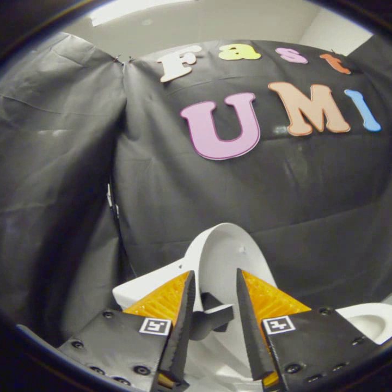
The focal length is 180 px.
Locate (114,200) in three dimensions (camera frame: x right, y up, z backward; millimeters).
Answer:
(-323, -18, -654)

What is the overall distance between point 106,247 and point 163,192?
314mm

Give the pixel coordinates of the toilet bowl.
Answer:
[372,321]

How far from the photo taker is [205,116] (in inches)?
25.58

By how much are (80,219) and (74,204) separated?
5.8 centimetres

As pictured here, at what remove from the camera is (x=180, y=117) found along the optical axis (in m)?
0.684

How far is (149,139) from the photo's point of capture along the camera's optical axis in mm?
704

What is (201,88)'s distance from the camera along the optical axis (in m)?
0.654

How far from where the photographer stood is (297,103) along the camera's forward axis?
21.61 inches

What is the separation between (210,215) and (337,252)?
0.566m

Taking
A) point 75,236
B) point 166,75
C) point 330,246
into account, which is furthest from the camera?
point 166,75

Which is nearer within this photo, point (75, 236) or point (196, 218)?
point (75, 236)

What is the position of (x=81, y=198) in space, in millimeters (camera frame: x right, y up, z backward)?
(-387, -6, -510)

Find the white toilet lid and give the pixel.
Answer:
[226, 256]

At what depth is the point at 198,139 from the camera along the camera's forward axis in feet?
2.158

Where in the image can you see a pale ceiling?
[204,21]

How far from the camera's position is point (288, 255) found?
573mm

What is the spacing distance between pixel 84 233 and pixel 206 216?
0.437 metres

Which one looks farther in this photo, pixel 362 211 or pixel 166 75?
pixel 166 75

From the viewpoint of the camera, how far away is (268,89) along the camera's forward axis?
58.1 centimetres
